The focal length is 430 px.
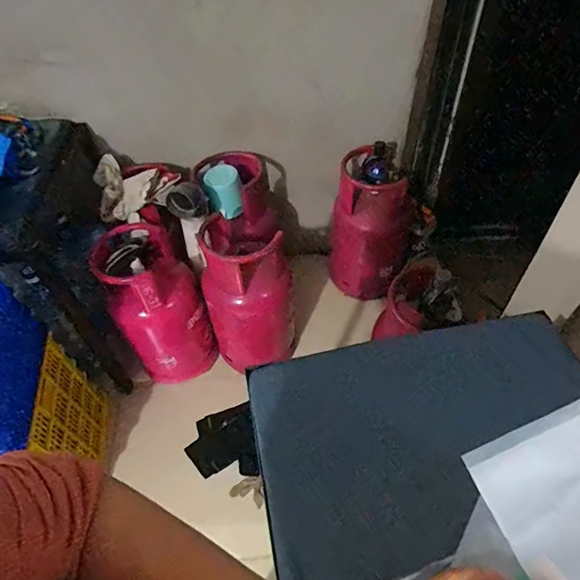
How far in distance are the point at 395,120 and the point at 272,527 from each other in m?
1.475

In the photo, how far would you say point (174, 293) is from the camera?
136.6 centimetres

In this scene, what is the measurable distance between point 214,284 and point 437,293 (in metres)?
0.649

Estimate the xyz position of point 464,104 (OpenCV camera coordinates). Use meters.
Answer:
(0.618, -0.659, 1.525)

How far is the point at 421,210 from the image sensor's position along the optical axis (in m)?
1.743

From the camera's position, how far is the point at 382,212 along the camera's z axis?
1661mm

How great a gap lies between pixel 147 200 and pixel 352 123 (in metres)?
0.992

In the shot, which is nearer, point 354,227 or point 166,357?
point 166,357

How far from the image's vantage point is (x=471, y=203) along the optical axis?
1.727 metres

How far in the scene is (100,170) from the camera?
1.446m

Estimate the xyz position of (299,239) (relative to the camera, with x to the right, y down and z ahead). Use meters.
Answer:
(0.039, -0.217, 1.844)

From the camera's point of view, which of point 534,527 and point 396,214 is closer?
point 534,527

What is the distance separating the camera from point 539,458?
0.882 feet

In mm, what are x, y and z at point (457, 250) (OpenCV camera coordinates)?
(709, -168, 1818)

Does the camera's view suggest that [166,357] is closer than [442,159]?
Yes

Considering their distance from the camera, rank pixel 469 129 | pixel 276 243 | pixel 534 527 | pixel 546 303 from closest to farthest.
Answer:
pixel 534 527 < pixel 546 303 < pixel 276 243 < pixel 469 129

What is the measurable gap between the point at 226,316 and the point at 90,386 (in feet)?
1.816

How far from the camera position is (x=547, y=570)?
0.820ft

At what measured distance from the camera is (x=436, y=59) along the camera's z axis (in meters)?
1.451

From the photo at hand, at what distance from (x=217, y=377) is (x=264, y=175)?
771mm

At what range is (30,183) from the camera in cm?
119.3

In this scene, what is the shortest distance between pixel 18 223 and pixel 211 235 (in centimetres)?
50.9

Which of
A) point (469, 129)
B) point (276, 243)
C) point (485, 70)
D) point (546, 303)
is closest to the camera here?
point (546, 303)
